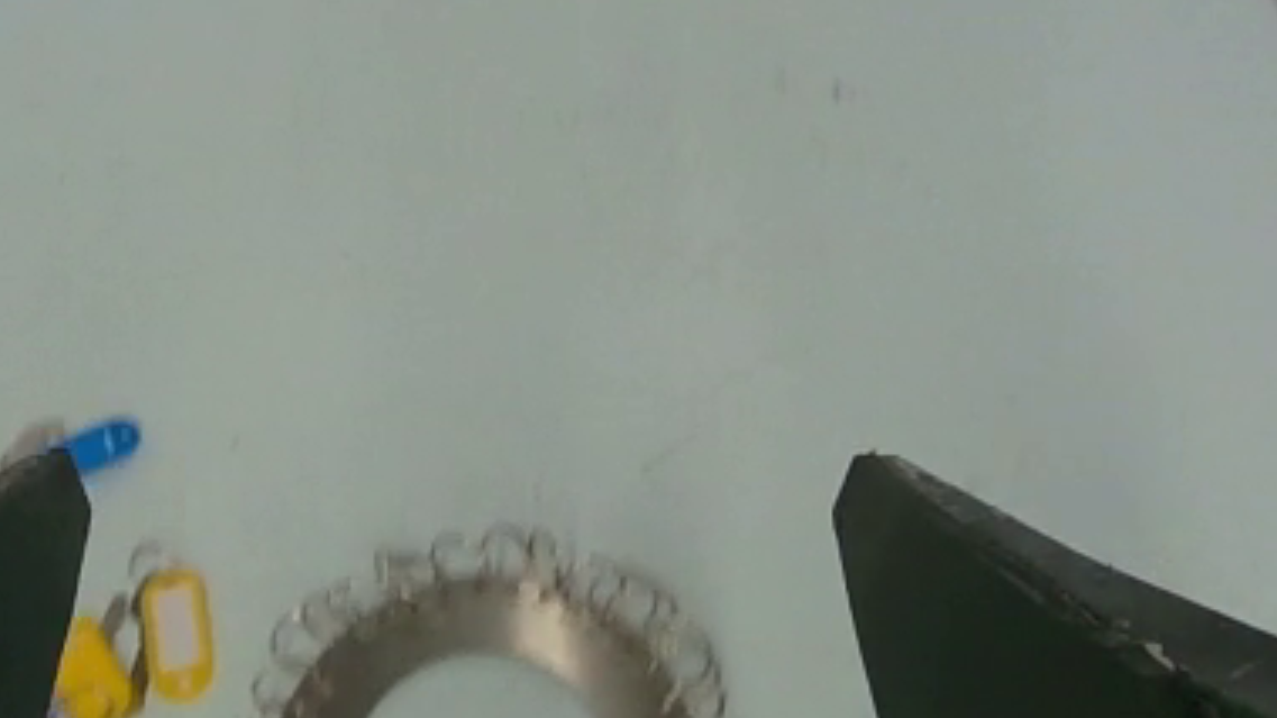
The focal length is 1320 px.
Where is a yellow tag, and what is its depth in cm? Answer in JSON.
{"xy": [173, 598], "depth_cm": 45.4}
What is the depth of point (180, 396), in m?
0.51
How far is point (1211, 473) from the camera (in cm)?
41.3
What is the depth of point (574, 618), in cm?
42.9
